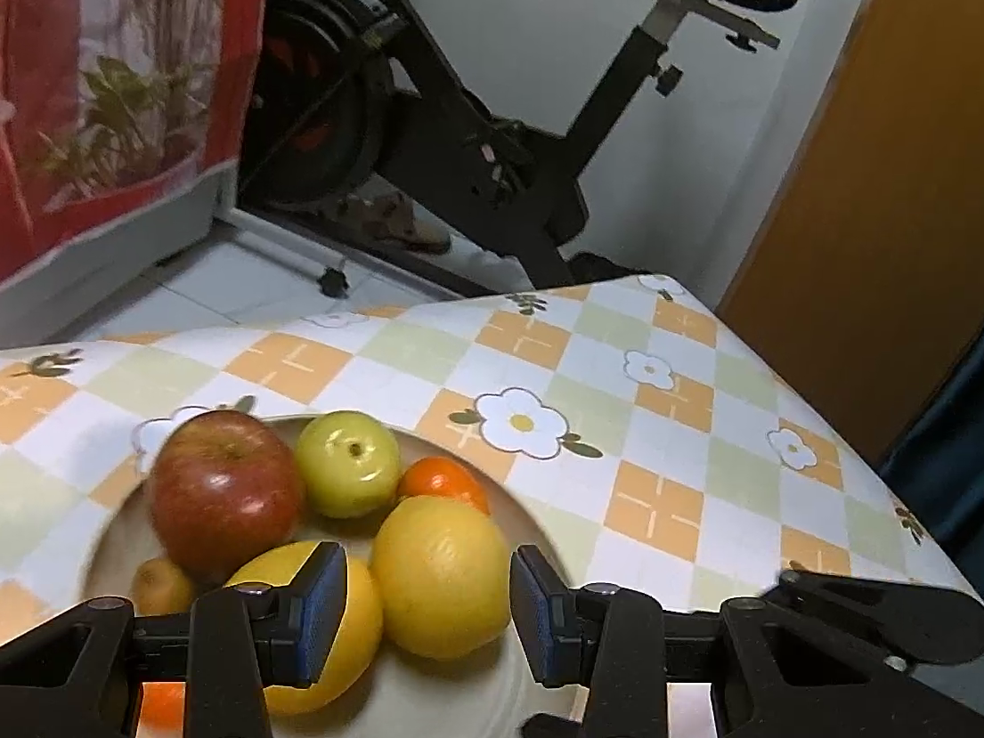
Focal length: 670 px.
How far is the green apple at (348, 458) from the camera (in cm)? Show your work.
Physical span: about 4.5 cm
Endpoints: (333, 412), (367, 512)
Apparent span = sqrt((367 - 333)^2 + (512 - 412)^2) = 106 px
Depth = focal length * physical span / apparent span = 670 * 4.5 / 106 = 28.4 cm
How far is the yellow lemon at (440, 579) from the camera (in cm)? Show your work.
Physical span: about 6.1 cm
Endpoints: (439, 496), (441, 658)
Apparent span = sqrt((441 - 439)^2 + (658 - 496)^2) = 162 px
Depth = focal length * physical span / apparent span = 670 * 6.1 / 162 = 25.2 cm
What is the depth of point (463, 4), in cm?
120.5
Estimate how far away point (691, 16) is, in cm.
104.6
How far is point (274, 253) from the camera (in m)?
1.33
